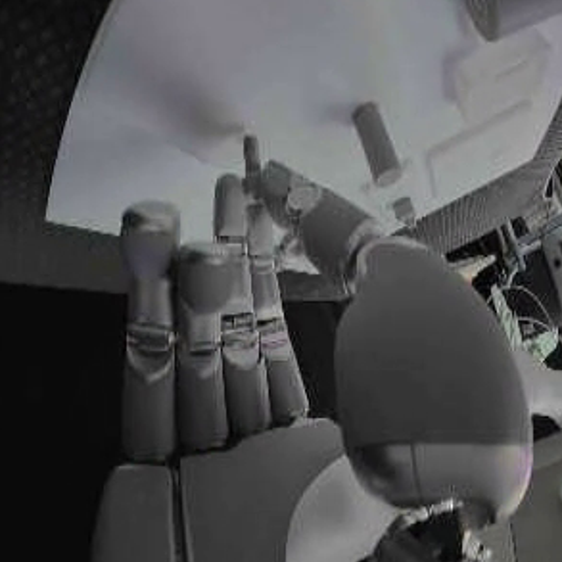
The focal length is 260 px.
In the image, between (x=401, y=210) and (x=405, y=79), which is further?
(x=401, y=210)

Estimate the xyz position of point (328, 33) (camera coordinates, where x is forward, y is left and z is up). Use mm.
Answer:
(90, -18, 85)

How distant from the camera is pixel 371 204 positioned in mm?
248

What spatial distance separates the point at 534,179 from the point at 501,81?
1.127ft

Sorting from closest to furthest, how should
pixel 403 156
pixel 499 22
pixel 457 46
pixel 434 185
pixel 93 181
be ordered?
pixel 499 22
pixel 457 46
pixel 93 181
pixel 403 156
pixel 434 185

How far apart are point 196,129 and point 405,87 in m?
0.122

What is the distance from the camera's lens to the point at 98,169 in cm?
13.2

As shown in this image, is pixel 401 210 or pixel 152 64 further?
pixel 401 210

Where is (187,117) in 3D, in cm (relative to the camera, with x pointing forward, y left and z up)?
(11.2, 4.7, 6.3)

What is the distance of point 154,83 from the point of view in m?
0.091

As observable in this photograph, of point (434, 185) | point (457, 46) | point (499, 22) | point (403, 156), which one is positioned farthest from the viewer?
point (434, 185)

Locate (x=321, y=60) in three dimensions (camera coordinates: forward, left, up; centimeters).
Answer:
(10.1, -1.7, 8.2)

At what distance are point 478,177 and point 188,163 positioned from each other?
1.055 feet

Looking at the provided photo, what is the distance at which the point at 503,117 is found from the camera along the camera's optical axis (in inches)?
6.01

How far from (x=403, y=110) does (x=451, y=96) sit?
0.133 feet

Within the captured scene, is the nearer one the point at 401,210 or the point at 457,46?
the point at 457,46

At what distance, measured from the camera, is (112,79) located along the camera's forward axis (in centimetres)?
8.2

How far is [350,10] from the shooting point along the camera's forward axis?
82 mm

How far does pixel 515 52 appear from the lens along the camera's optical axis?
0.301ft

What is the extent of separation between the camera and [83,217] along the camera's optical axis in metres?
0.163

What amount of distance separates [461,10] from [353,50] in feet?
0.211

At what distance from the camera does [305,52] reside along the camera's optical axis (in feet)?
0.316

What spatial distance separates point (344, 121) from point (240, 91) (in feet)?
0.215
